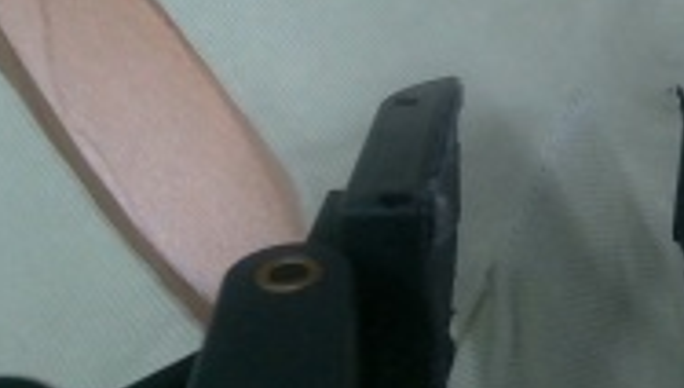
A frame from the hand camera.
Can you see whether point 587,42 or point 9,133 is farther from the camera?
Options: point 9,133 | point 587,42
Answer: point 9,133
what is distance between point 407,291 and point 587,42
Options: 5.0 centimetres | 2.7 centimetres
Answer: 5.0 centimetres
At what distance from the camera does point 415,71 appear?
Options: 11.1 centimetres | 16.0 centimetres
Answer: 11.1 centimetres
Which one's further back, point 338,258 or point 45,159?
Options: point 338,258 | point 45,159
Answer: point 45,159
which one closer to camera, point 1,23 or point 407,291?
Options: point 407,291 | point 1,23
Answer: point 407,291
